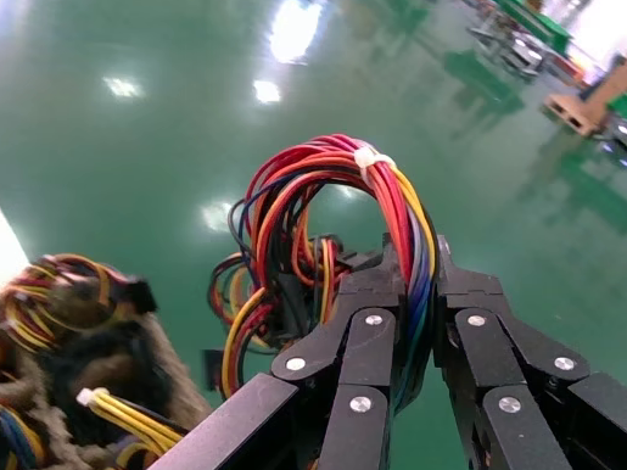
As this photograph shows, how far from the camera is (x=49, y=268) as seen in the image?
534mm

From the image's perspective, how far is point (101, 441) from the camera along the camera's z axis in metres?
0.491

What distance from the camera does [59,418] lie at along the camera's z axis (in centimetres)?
47.3

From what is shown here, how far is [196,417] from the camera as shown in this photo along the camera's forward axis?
50.0 centimetres

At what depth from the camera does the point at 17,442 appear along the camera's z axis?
42.3 centimetres

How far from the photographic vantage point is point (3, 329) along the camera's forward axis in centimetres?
51.4

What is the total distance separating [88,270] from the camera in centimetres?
55.8
